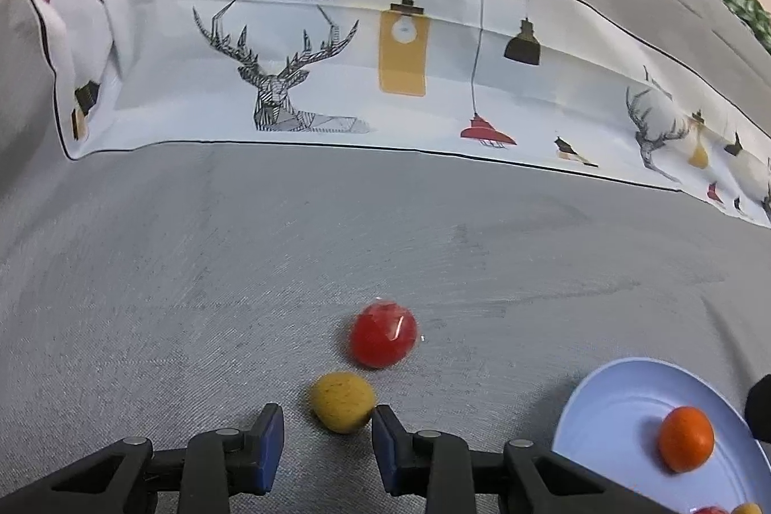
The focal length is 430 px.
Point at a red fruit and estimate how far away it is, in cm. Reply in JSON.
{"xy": [381, 334], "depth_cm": 19.5}
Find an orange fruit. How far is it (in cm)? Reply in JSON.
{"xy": [685, 438], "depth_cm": 15.8}
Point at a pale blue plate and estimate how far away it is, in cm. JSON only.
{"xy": [620, 392], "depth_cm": 19.1}
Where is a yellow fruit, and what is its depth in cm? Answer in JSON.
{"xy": [342, 403], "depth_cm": 16.7}
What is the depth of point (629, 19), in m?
0.41
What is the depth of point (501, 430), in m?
0.19
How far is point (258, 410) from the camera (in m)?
0.18
